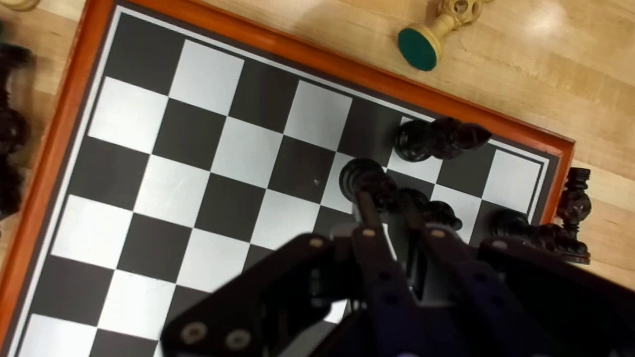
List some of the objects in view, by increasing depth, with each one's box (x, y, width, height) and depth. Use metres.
black chess piece: [394, 117, 98, 45], 0.206 m
black chess piece: [400, 188, 62, 43], 0.223 m
black chess piece: [489, 209, 101, 55], 0.230 m
chessboard: [1, 2, 568, 355], 0.246 m
beige chess piece: [398, 0, 95, 71], 0.259 m
black chess piece: [557, 167, 35, 72], 0.291 m

